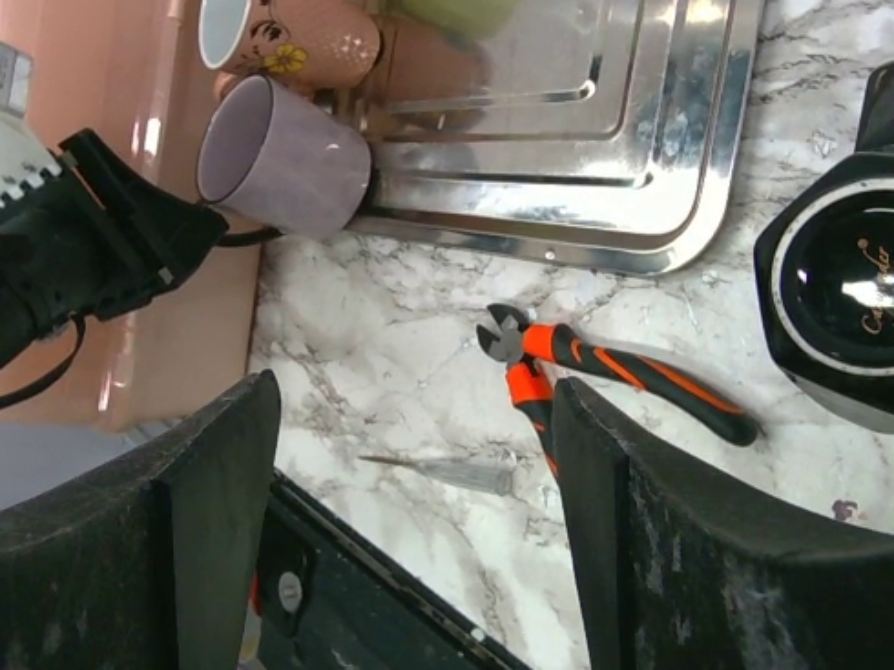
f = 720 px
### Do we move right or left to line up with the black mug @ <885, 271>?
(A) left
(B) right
B

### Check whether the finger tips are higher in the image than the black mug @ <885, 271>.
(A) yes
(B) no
B

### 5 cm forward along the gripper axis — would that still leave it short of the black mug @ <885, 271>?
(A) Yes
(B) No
B

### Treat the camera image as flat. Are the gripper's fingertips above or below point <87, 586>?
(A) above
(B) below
A

